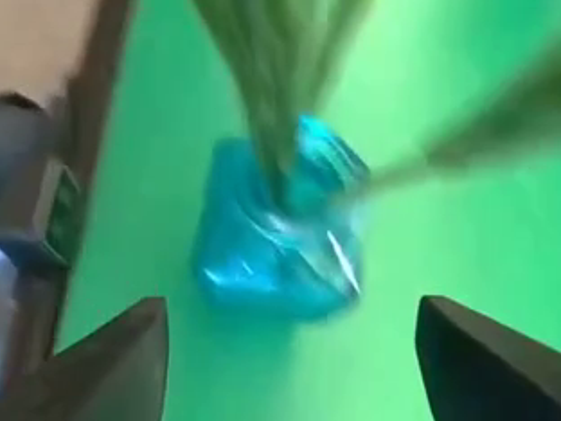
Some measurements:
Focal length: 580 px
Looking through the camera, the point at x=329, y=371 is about 31 centimetres away.
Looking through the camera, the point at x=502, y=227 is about 35 centimetres away.
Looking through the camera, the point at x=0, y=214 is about 26 centimetres away.
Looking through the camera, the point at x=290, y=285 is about 23 centimetres away.
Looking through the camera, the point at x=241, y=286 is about 23 centimetres away.
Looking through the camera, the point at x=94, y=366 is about 7 centimetres away.
